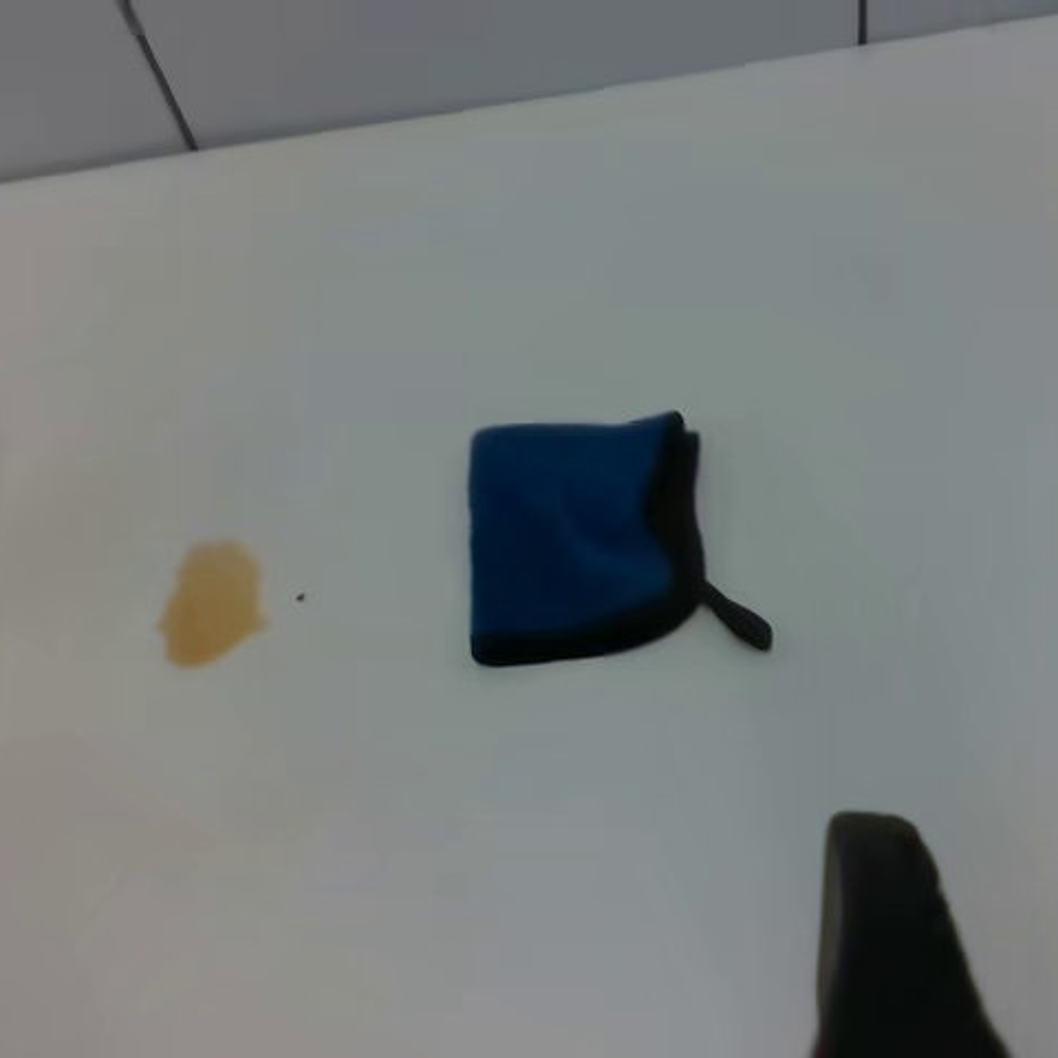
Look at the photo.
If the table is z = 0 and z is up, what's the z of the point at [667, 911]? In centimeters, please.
approximately 0.0 cm
